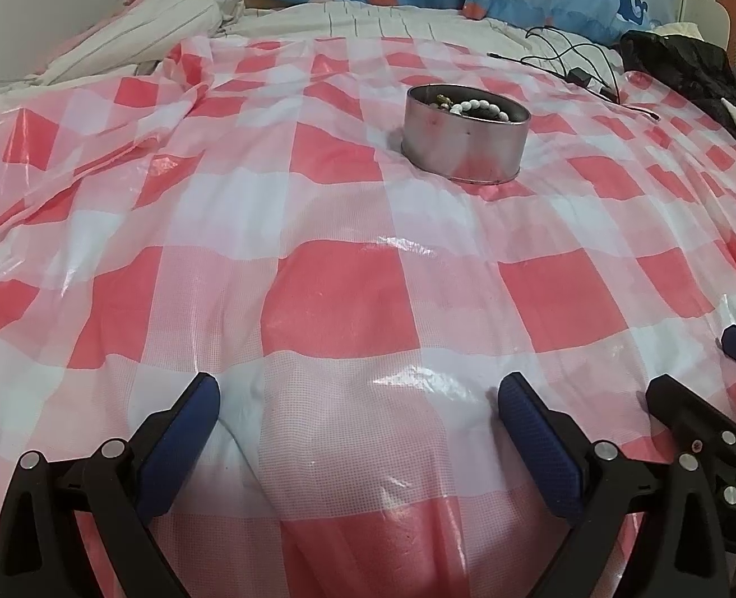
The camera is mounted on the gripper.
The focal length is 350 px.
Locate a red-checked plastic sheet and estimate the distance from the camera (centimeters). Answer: (337, 302), 13.4 cm
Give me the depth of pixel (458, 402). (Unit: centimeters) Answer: 11.2 cm.
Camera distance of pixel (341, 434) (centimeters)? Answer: 10.0 cm.
